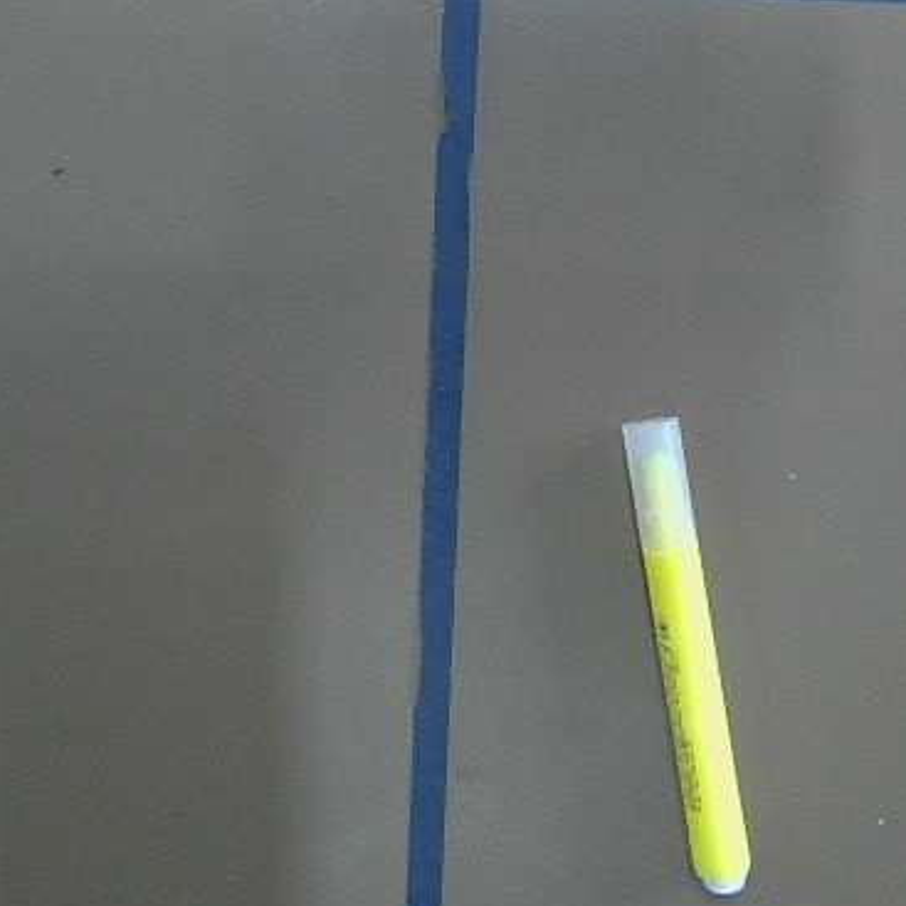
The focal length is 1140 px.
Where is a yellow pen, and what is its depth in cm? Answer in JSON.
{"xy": [687, 652], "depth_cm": 31.6}
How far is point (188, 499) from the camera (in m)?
0.322
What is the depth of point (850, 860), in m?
0.329
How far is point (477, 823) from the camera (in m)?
0.328
